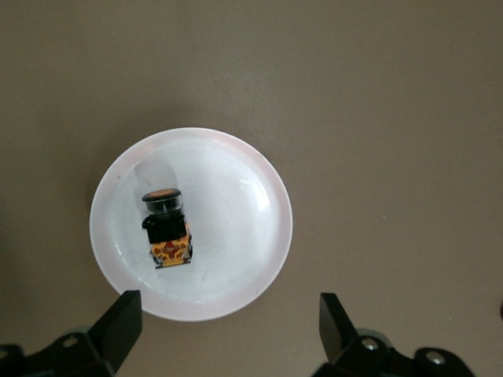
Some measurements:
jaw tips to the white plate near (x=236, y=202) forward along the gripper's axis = 13.0 centimetres
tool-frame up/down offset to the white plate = up 3.3 centimetres
